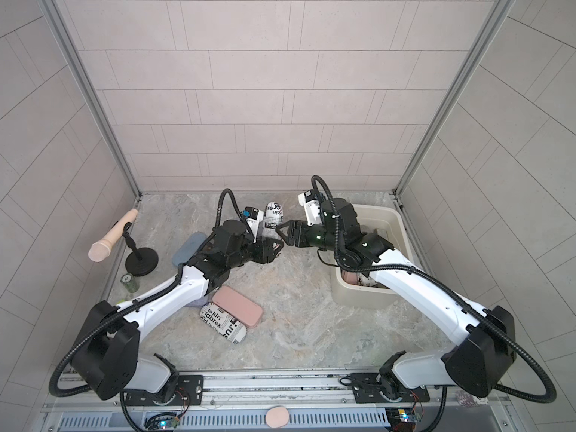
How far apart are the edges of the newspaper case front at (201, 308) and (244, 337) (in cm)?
15.8
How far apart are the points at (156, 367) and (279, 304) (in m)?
0.429
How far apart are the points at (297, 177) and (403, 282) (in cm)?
77.7
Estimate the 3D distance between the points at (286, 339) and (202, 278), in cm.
41.3
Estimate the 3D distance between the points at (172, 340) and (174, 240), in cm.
37.3
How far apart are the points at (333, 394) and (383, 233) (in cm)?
53.0
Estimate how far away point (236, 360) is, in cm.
79.3
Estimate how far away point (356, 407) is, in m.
0.725
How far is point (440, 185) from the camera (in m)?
1.015
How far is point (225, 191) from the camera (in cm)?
63.6
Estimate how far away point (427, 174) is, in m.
1.067
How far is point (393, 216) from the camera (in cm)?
93.0
